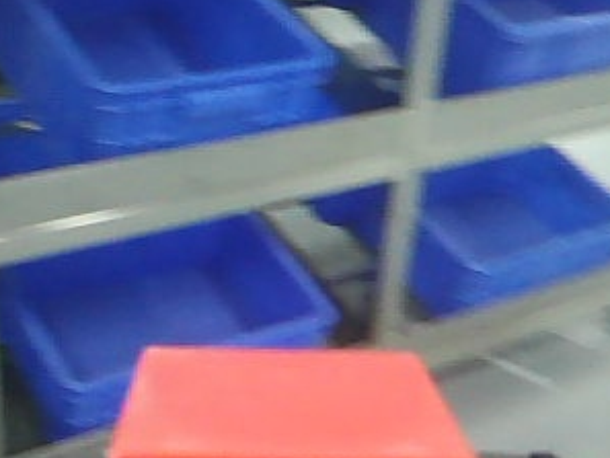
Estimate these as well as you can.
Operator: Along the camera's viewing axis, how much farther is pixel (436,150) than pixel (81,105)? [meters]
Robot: about 0.42 m
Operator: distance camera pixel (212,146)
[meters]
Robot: about 1.16 m
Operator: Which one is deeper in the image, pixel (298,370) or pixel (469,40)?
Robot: pixel (469,40)
